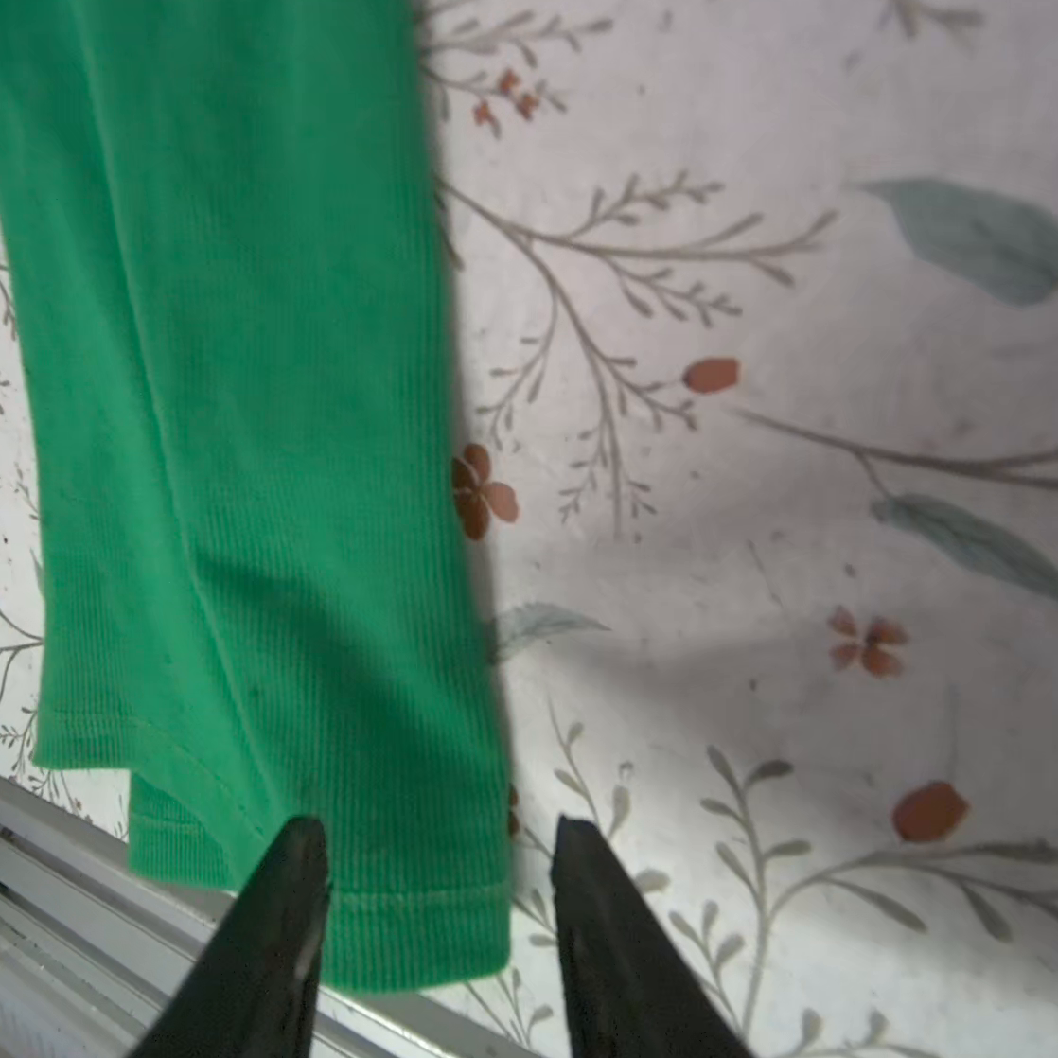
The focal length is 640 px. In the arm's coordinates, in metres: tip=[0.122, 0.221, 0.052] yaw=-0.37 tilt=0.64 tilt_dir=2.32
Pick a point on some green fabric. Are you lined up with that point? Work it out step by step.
Green fabric: pixel (197, 89)
Going straight down, the gripper lands at: (546, 727)
Error right in the picture ≈ -0.074 m
Error up in the picture ≈ 0.119 m
Picture right, in the arm's axes = (cos(yaw), sin(yaw)) = (cos(-0.37), sin(-0.37)) = (0.932, -0.362)
Picture up, in the arm's axes = (-sin(yaw), cos(yaw)) = (0.362, 0.932)
Move = error right × picture right + error up × picture up = -0.074 × (0.932, -0.362) + 0.119 × (0.362, 0.932) = (-0.026, 0.138) m
Target = tip + move = (0.122, 0.221) + (-0.026, 0.138) = (0.096, 0.359) m
Distance to move = √((-0.026)² + 0.138²) = 0.140 m
Lined up (within 0.02 m)? 0.140 ≥ 0.02, so no
